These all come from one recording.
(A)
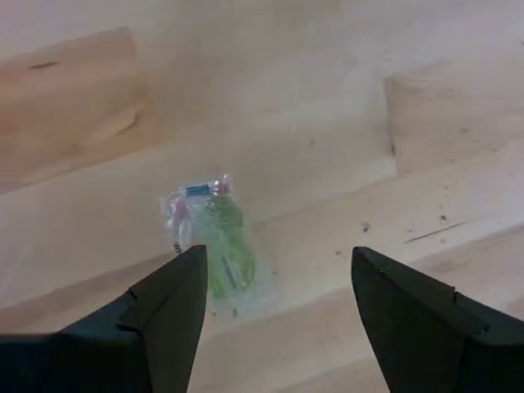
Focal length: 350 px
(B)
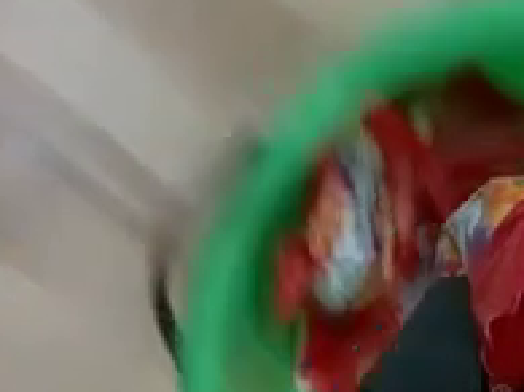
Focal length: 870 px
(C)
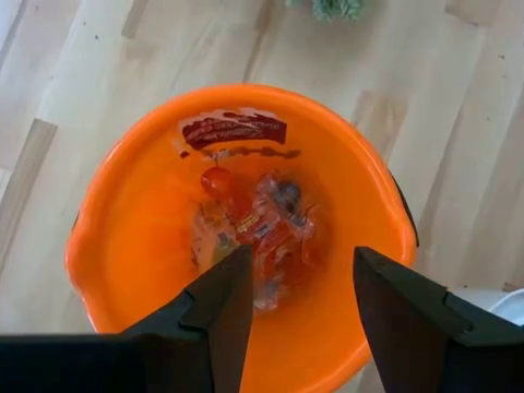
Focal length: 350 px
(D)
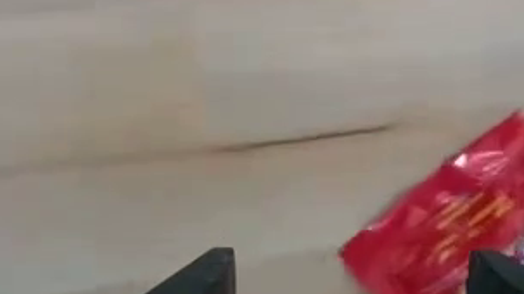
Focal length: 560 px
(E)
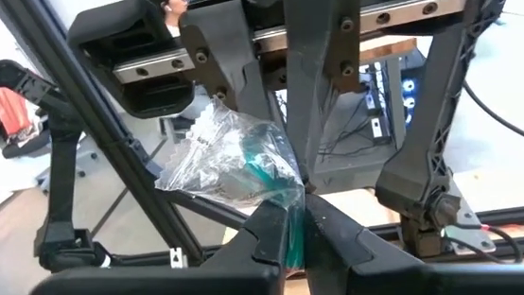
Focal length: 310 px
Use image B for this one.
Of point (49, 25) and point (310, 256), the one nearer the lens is point (310, 256).
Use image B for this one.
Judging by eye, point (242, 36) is 30cm from the camera.
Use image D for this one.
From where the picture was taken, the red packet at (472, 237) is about 19cm away.
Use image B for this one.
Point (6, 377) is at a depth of 33cm.
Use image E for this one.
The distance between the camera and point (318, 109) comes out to 12cm.
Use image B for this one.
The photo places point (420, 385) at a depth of 8cm.
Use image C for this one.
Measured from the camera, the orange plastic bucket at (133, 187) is 20cm away.
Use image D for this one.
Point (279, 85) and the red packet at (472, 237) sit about 9cm from each other.
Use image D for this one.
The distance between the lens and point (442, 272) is 19cm.
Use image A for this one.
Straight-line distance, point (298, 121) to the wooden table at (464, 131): 8cm.
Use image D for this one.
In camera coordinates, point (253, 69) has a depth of 18cm.
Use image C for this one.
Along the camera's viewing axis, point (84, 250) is 17cm out.
